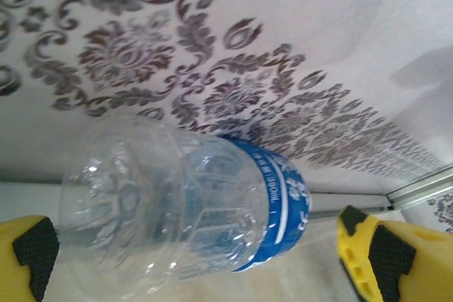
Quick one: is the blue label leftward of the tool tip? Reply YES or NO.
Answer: NO
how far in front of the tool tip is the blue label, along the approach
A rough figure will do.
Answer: 6 centimeters
